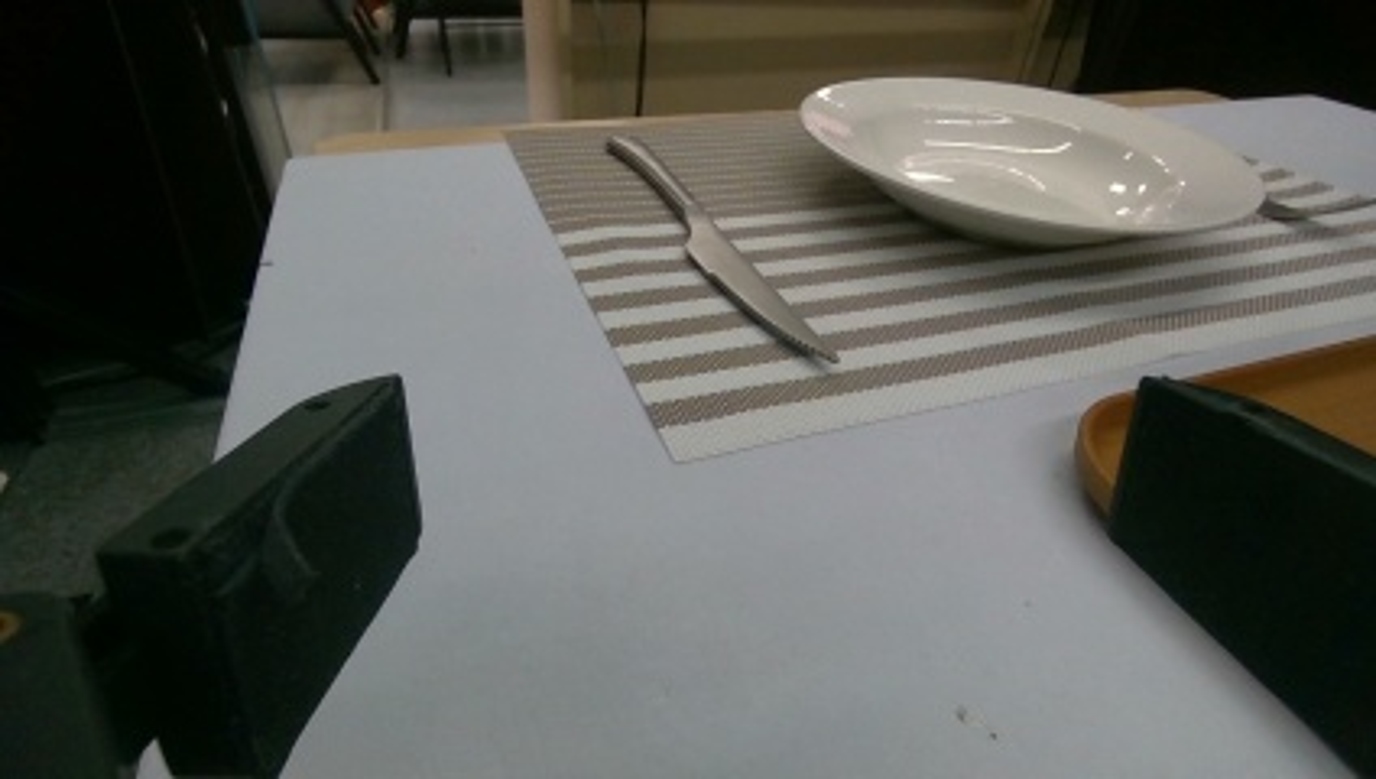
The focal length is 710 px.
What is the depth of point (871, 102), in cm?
39.7
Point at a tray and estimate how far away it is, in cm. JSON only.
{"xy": [1315, 381], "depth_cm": 24.3}
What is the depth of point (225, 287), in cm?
123.0
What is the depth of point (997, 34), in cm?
175.0
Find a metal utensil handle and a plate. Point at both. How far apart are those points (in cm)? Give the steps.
Metal utensil handle: pixel (627, 150), depth ≈ 38.3 cm
Plate: pixel (1030, 167), depth ≈ 39.3 cm
Difference across the image ≈ 22.5 cm
Depth difference = 39.3 - 38.3 = 1.0 cm
Distance = sqrt(difference across the image^2 + depth difference^2) = sqrt(22.5^2 + 1.0^2) = 22.5 cm
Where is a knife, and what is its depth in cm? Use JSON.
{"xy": [715, 254], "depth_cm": 29.5}
